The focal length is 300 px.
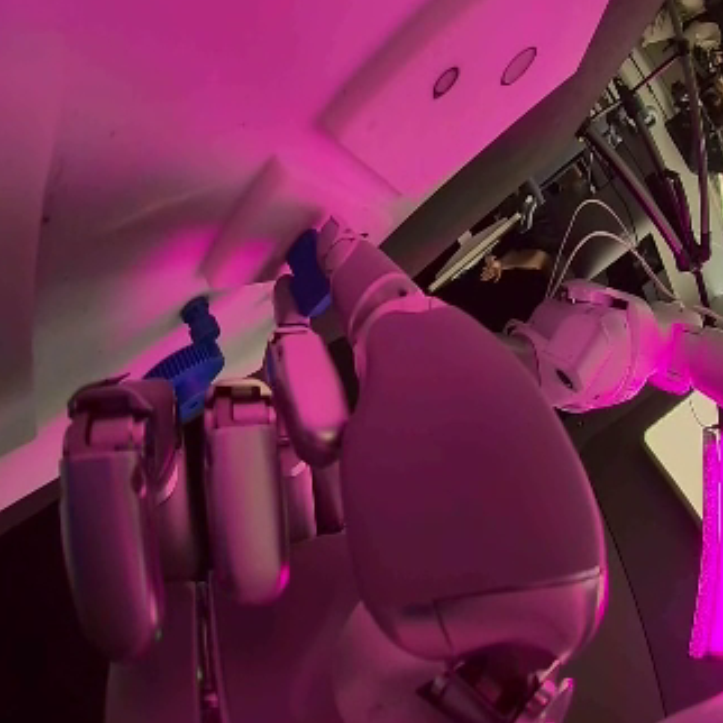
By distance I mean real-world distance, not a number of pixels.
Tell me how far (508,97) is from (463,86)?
0.196 feet

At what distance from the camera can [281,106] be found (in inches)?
2.78

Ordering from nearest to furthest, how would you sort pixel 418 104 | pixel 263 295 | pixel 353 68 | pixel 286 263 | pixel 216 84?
pixel 216 84
pixel 353 68
pixel 418 104
pixel 286 263
pixel 263 295

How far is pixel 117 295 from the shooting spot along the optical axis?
0.080m

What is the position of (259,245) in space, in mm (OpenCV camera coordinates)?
(-40, -36, 110)

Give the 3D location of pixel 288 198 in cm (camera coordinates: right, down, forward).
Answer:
(-2.6, -4.6, 9.9)

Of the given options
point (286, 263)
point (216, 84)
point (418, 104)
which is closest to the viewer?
point (216, 84)

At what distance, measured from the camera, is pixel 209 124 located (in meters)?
0.060

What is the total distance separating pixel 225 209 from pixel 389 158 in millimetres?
70

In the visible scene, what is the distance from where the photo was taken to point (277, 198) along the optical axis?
9.4cm

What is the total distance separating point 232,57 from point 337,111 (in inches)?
1.61

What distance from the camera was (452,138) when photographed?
0.140 m

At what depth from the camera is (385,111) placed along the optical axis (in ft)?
0.289

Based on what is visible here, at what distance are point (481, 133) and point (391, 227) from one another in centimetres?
8.4

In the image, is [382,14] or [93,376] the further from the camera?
[93,376]

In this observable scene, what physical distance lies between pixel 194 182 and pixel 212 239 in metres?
0.028

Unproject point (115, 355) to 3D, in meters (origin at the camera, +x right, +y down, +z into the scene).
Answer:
(-0.105, -0.001, 0.104)

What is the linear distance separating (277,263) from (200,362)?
66 millimetres

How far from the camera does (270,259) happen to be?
12.5 cm

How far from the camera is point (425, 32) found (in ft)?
0.223

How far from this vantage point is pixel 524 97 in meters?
0.142

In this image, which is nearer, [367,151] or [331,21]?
[331,21]

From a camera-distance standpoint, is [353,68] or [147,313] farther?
[147,313]
